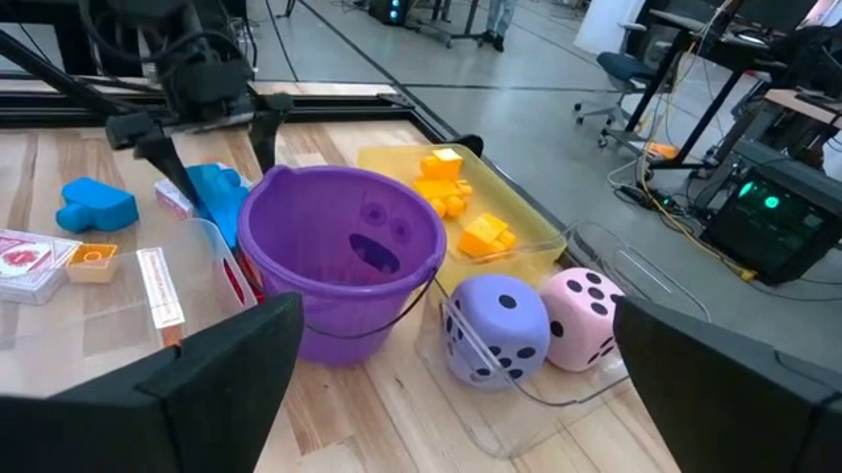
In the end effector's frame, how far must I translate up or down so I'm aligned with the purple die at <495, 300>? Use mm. 134 down
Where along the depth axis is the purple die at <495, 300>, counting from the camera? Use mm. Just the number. 389
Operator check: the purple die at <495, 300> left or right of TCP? right
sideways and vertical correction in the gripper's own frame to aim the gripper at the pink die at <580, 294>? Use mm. 148 to the right, 147 down
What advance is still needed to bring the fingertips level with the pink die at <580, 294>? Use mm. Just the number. 284
